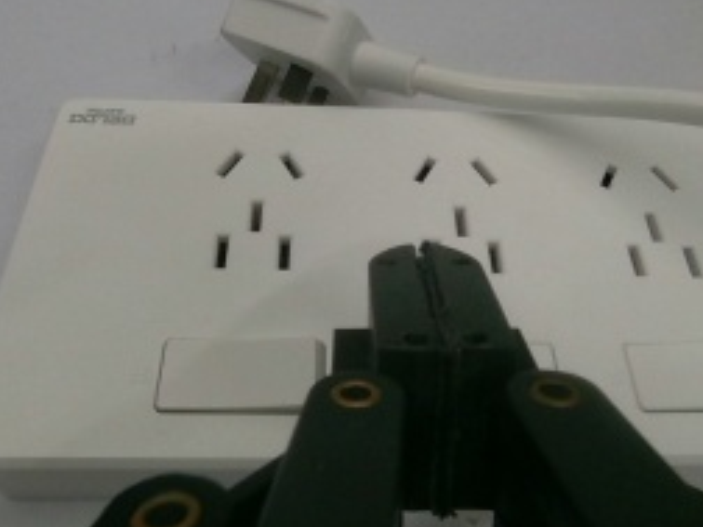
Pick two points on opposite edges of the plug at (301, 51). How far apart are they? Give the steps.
Actual size ≈ 5.1 cm
Edge pixels: (221, 30), (412, 82)
Size in the image = sqrt((412 - 221)^2 + (82 - 30)^2) = 198 px
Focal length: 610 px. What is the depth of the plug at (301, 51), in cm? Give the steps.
Distance from the camera = focal length * actual size / size in the image = 610 * 5.1 / 198 = 15.7 cm
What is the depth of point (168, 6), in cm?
20.1
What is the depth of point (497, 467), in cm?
7.8
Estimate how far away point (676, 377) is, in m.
0.116
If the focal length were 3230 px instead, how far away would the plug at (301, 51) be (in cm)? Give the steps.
Distance from the camera = focal length * actual size / size in the image = 3230 * 5.1 / 198 = 83.2 cm
